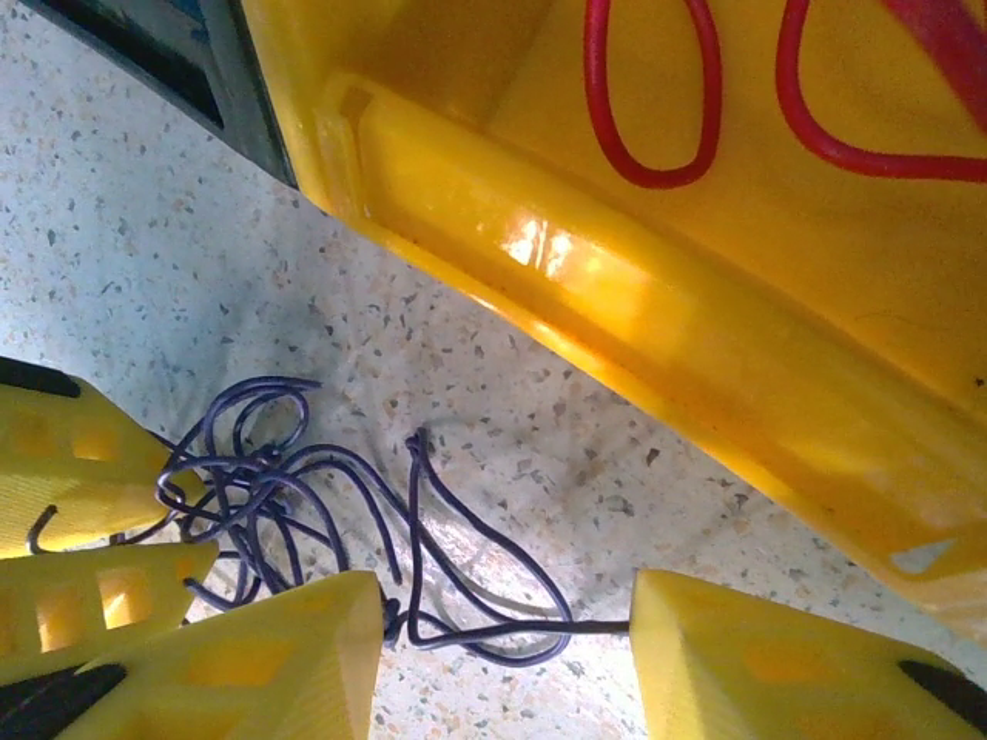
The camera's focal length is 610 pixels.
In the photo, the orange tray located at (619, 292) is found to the right of the gripper.
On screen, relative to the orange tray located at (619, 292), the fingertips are lower.
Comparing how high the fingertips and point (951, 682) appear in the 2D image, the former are higher.
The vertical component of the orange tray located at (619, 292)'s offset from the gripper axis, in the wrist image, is 0.048 meters up.
